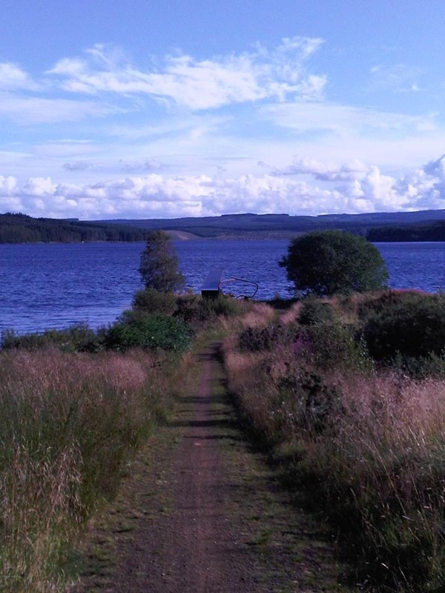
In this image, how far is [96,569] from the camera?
6.00 meters

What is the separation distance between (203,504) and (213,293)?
124 feet

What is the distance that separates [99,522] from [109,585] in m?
1.59

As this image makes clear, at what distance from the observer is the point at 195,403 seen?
51.7 ft

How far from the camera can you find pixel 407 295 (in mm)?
33031

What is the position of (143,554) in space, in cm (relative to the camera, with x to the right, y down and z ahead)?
(-66, 217, 636)

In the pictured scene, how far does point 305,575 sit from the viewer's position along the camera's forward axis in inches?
235

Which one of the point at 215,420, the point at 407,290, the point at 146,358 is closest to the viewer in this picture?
the point at 215,420

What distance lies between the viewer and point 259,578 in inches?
232

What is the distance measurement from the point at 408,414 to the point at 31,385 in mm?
4477

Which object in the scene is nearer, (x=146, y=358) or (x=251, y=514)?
(x=251, y=514)

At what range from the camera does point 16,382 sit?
9398 mm

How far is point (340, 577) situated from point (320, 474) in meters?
2.58

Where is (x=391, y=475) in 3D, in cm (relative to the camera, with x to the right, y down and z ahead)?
(159, 169, 715)

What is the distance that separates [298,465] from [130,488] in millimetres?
2103

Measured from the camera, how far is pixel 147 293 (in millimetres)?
40281

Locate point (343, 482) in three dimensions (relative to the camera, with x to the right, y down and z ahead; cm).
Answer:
(125, 193, 783)

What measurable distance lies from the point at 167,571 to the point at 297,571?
104cm

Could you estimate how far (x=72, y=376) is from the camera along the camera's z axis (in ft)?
35.2

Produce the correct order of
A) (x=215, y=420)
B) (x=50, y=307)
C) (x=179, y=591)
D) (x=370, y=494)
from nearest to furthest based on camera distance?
(x=179, y=591), (x=370, y=494), (x=215, y=420), (x=50, y=307)

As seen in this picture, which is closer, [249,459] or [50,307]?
[249,459]

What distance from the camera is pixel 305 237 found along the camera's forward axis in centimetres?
5406

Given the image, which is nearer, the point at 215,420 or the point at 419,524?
the point at 419,524
